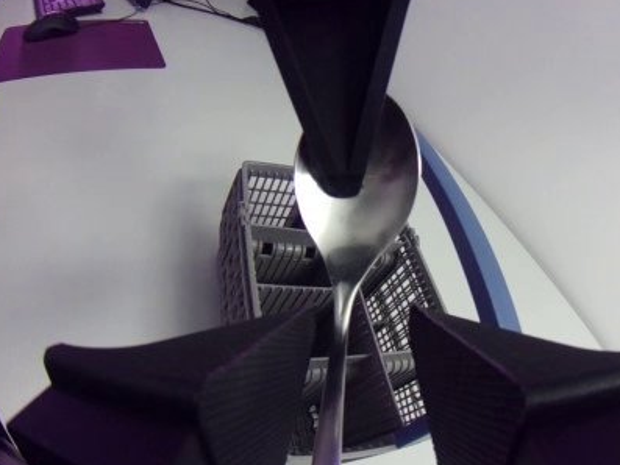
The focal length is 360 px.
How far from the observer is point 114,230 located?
320 millimetres

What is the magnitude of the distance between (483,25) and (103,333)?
83.6cm

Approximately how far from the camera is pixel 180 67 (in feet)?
1.849

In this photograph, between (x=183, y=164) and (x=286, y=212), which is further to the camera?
(x=183, y=164)

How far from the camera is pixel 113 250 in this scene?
12.02 inches

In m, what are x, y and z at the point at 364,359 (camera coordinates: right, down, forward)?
(0.033, 0.082, 0.216)

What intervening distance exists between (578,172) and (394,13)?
0.635 meters

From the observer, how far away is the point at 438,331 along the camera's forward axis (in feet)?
0.263

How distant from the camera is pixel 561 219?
1.908 ft

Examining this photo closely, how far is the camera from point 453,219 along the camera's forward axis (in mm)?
157

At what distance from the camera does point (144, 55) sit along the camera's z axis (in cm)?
54.5

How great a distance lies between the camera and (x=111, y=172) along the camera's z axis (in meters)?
0.361

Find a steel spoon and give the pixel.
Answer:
[359, 231]

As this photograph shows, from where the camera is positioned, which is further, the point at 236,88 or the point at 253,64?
the point at 253,64

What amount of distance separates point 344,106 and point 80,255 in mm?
286

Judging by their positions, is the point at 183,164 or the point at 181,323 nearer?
the point at 181,323

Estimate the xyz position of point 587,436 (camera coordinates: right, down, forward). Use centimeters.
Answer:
(3.4, 2.7, 2.9)

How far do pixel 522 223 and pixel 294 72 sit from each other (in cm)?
69.0
